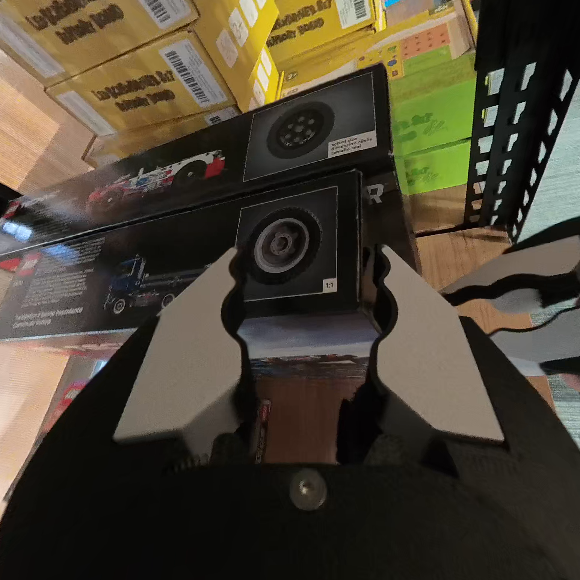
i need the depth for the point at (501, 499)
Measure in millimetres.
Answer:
50 millimetres
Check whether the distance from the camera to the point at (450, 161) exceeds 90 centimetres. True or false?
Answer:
False
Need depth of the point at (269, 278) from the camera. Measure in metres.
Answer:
0.143 metres
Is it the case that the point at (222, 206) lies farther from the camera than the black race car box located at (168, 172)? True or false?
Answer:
False
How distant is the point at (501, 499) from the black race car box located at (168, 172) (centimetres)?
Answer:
23.9 centimetres
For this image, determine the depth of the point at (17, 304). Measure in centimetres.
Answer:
24.7 centimetres
